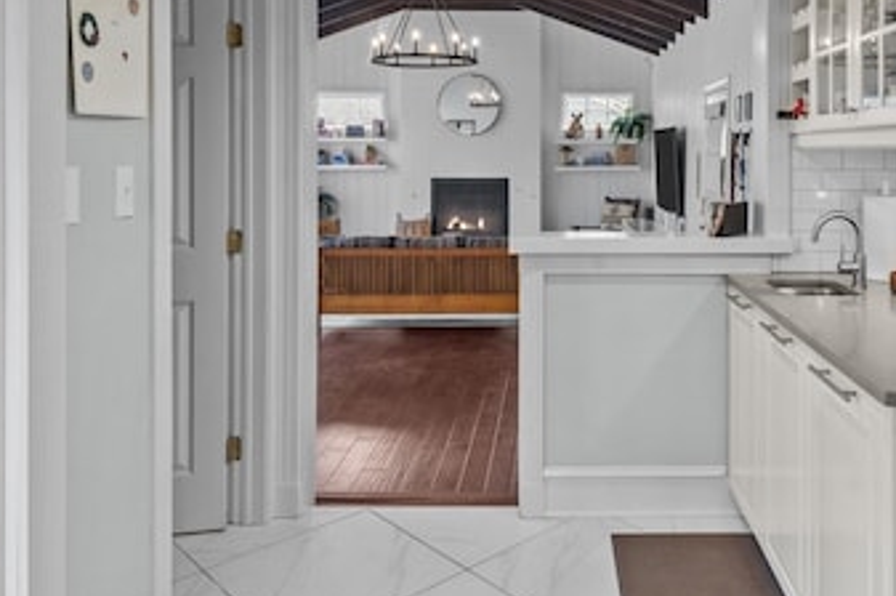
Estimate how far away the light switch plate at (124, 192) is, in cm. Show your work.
Edge pixels: (125, 164), (124, 218)
True size ≈ 13.0 cm
Apparent size = √((125 - 124)² + (218 - 164)²) = 54 px
Focal length ≈ 990 px
Depth = focal length · true size / apparent size = 990 · 13.0 / 54 = 238.3 cm
